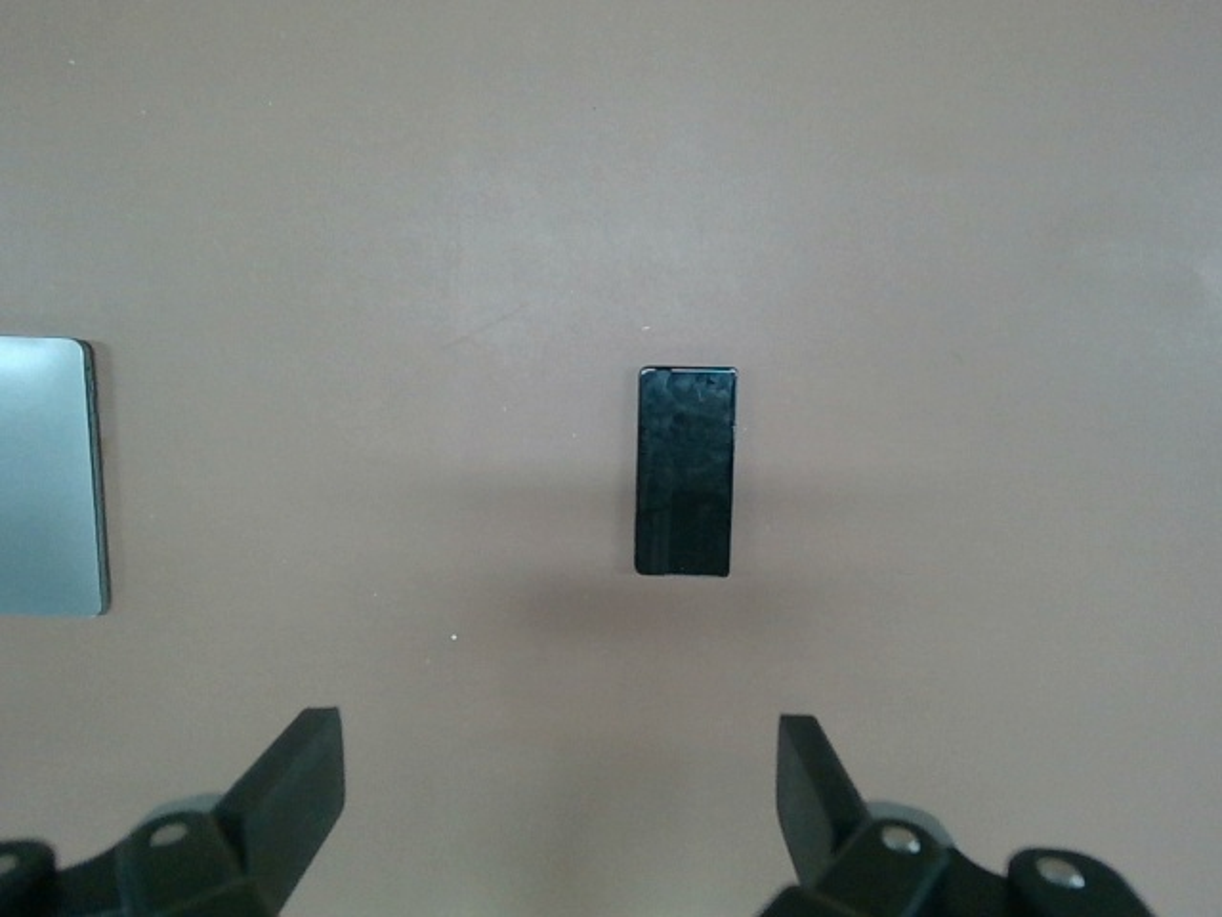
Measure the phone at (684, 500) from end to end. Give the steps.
Actual size: about 15.4 cm
Endpoints: (683, 573), (687, 367)
Size in pixels = sqrt((687 - 683)^2 + (573 - 367)^2) = 206 px
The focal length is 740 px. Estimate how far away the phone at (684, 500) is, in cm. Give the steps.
Depth = focal length * actual size / size in pixels = 740 * 15.4 / 206 = 55.3 cm
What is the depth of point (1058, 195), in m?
0.53
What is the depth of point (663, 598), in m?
0.57
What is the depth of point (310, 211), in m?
0.53
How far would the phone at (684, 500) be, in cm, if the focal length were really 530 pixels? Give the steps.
Depth = focal length * actual size / size in pixels = 530 * 15.4 / 206 = 39.6 cm
